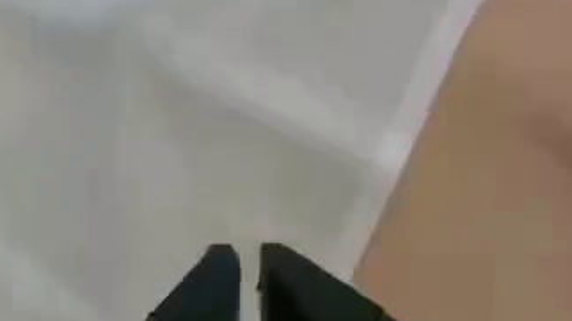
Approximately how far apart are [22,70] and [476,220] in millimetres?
210

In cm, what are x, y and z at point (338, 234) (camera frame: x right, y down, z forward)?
(2.0, 3.0, 23.6)

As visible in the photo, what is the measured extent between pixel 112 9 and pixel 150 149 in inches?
2.72

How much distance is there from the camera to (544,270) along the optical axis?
228 millimetres

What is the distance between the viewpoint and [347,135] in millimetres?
242

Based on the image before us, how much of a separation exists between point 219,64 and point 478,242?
0.127 meters

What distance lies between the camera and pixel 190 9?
256 millimetres

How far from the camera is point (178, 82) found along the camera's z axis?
9.93 inches

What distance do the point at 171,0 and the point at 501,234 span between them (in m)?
0.169

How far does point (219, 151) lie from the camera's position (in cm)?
24.6

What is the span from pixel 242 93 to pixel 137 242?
7.8 cm

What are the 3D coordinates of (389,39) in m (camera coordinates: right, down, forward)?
(0.042, -0.050, 0.246)

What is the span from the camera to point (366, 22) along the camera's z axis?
248 millimetres

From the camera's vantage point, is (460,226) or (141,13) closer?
(460,226)

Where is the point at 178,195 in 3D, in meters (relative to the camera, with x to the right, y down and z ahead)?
(-0.046, 0.015, 0.245)

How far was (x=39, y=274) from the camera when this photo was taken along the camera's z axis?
0.807 feet

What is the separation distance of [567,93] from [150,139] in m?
0.167

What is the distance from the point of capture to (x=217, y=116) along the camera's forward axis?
0.248m

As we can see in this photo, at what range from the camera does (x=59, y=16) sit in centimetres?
26.3
